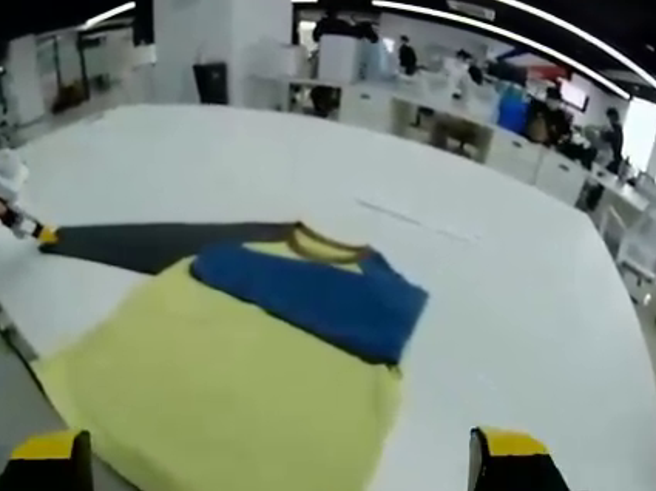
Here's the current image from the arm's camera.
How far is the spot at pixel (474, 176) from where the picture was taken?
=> About 93.1 cm
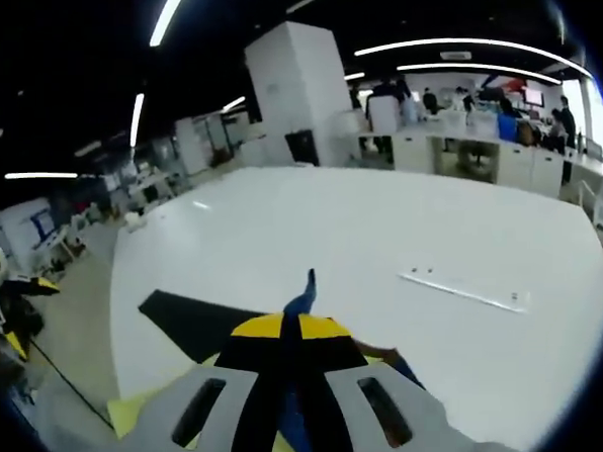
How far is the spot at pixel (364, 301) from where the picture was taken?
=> About 34.9 cm
